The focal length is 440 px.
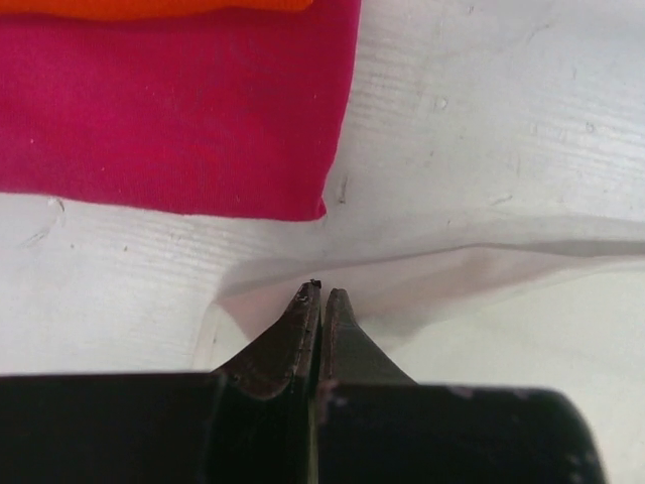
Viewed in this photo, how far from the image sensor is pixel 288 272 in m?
0.17

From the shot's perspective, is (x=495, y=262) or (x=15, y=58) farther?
(x=495, y=262)

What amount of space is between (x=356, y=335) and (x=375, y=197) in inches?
2.73

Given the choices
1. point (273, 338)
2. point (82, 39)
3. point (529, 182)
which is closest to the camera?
point (273, 338)

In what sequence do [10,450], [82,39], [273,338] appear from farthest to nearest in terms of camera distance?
[82,39]
[273,338]
[10,450]

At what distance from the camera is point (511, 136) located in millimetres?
151

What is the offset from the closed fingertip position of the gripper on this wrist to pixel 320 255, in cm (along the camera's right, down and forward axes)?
(-0.2, -1.4, 1.4)

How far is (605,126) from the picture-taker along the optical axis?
0.15 meters

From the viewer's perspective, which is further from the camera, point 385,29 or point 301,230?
point 301,230

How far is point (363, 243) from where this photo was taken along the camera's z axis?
0.532ft

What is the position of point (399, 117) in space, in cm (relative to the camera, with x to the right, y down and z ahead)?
(2.6, -4.2, 14.7)

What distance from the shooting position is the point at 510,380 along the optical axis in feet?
0.61

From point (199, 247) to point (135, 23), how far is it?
0.07 meters

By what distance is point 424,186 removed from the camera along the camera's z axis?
0.16m

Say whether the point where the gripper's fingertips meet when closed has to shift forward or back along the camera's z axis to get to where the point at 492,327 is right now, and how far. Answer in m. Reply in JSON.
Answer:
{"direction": "forward", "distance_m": 0.028}

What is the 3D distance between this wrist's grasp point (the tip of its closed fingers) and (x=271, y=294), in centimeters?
2.8

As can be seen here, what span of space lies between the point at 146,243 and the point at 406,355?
11.1 cm

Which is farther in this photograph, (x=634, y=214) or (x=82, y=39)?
(x=634, y=214)

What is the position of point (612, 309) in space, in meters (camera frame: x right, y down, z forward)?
(0.122, 0.028, 0.176)

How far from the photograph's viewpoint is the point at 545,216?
0.16 meters

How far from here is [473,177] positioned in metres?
0.15

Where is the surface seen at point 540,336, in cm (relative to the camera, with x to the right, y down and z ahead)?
(9.2, 4.0, 18.0)

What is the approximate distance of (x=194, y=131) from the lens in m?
0.14

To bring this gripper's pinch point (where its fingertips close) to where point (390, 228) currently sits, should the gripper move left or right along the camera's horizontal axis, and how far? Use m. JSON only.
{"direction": "right", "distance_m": 0.024}

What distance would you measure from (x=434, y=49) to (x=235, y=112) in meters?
0.07

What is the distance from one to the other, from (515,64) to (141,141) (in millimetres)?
126

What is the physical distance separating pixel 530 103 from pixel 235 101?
0.10 metres
